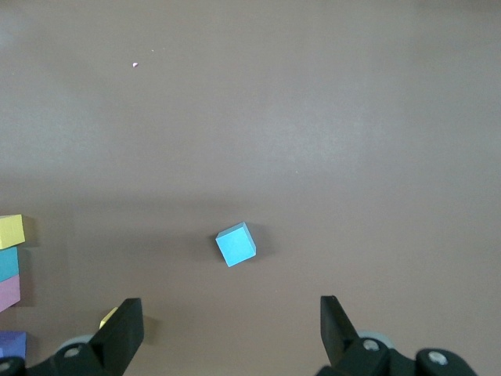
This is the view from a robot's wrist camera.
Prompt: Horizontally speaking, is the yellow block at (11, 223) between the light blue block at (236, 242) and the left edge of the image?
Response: Yes

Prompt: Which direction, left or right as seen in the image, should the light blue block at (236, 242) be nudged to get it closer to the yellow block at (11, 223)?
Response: Left

